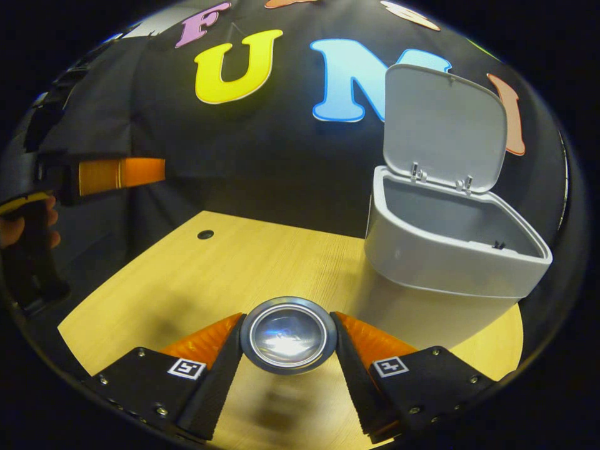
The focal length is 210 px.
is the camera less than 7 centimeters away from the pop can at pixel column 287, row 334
No.
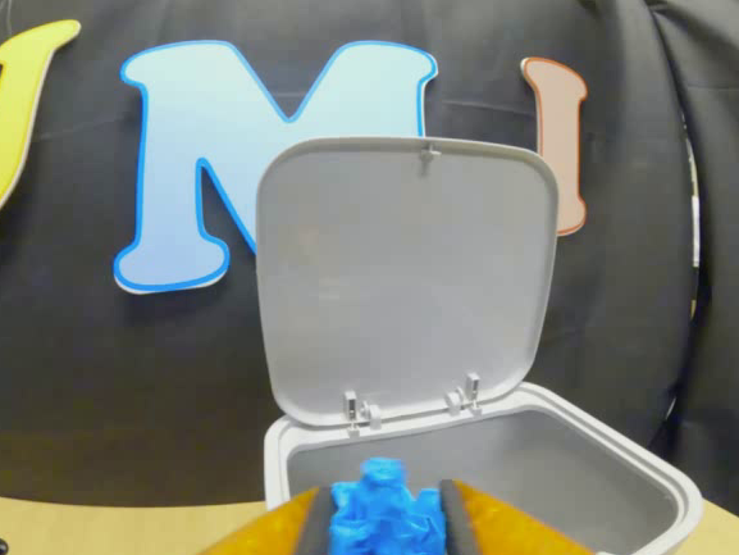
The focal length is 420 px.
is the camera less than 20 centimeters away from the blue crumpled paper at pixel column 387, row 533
Yes.
